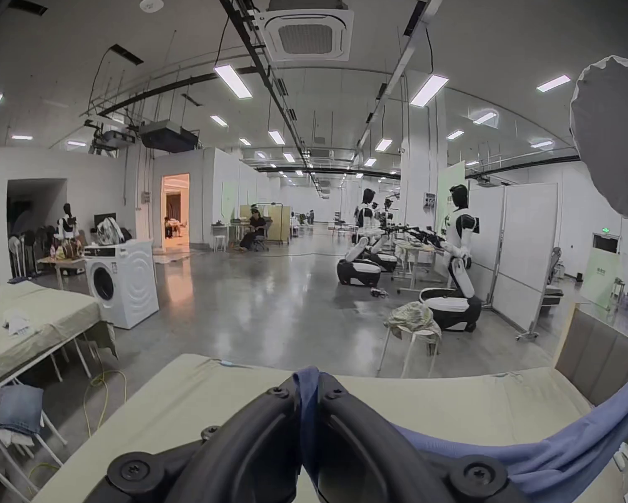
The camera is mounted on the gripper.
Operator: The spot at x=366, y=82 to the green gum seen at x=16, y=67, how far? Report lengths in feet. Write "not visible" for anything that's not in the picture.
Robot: not visible
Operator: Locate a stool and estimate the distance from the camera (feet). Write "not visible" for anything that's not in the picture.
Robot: x=413, y=339, 4.2 feet
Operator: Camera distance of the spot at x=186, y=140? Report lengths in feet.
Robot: About 18.7 feet
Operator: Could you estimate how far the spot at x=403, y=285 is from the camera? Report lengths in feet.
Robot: About 12.9 feet
